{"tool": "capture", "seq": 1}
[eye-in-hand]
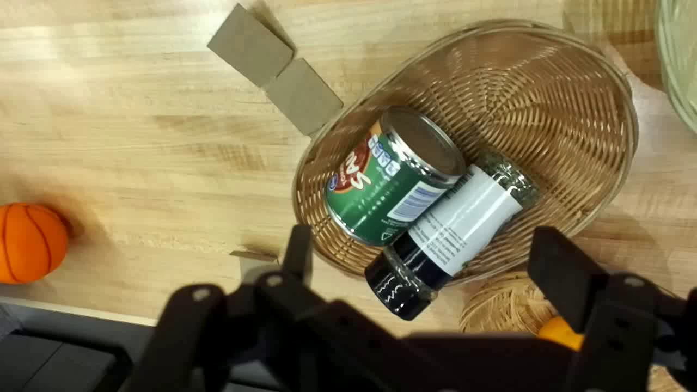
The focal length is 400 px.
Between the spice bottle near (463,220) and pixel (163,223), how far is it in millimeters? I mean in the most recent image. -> 318
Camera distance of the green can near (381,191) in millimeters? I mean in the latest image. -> 249
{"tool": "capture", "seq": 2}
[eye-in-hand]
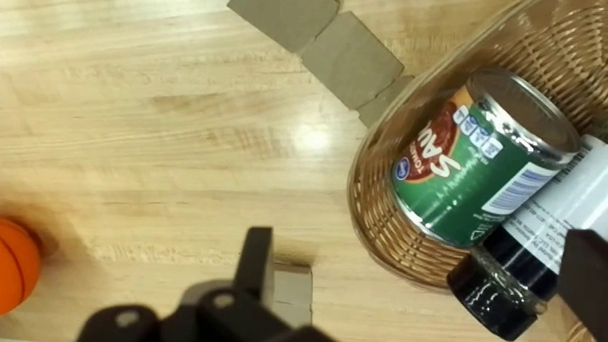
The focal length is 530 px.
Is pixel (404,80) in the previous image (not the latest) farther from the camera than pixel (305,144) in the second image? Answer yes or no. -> No.
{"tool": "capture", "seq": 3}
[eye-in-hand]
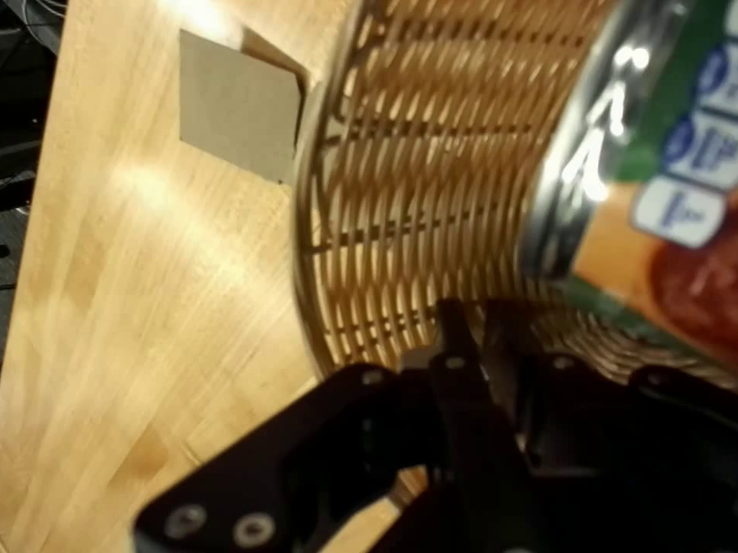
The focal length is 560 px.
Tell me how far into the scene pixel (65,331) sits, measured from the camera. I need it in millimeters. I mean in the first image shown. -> 2691
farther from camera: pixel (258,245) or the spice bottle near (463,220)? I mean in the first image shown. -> pixel (258,245)
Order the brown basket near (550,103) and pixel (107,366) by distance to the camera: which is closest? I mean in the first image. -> brown basket near (550,103)
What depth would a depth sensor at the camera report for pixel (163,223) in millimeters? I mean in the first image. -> 424
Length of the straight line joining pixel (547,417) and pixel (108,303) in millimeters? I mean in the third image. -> 302
